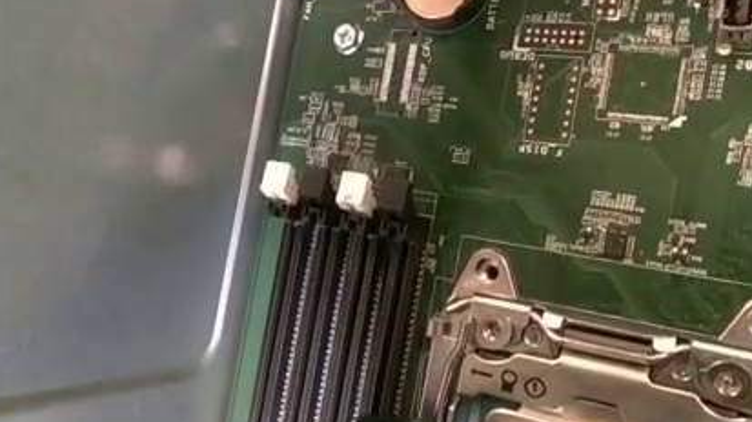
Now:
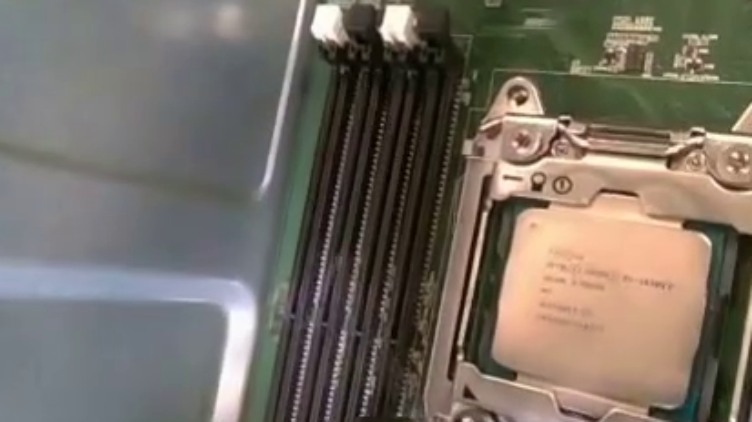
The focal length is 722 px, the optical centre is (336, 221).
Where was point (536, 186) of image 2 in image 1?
[506, 385]
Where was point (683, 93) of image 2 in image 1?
[667, 286]
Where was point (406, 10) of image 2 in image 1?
[365, 177]
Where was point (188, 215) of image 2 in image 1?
[123, 408]
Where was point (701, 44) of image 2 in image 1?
[688, 232]
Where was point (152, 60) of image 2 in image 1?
[73, 262]
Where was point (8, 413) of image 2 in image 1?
out of view
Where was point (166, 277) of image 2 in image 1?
out of view
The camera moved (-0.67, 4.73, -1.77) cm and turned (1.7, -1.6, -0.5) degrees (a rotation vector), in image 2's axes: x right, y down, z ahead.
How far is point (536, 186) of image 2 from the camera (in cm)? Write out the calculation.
In image 1: (506, 385)
Lens distortion: small
Corrected for the turn = (506, 385) rotated by (-1.7, 1.6, 0.5) degrees = (527, 411)
Shift in y = 411 - 186 = 225 px
Pixels from centre = 411 - 221 = 190 px
Depth = (focal length * move down - pixels from centre * move ahead) / shift = (722 * 4.73 - 190 * (-1.77)) / 225 = (3415.06 - (-336.3)) / 225 = 3751.36 / 225 = 16.7 cm
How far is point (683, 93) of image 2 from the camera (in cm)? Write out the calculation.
In image 1: (667, 286)
Lens distortion: small
Corrected for the turn = (667, 286) rotated by (-1.7, 1.6, 0.5) degrees = (692, 312)
Shift in y = 312 - 93 = 219 px
Pixels from centre = 312 - 221 = 91 px
Depth = (focal length * move down - pixels from centre * move ahead) / shift = (722 * 4.73 - 91 * (-1.77)) / 219 = (3415.06 - (-161.07)) / 219 = 3576.13 / 219 = 16.3 cm
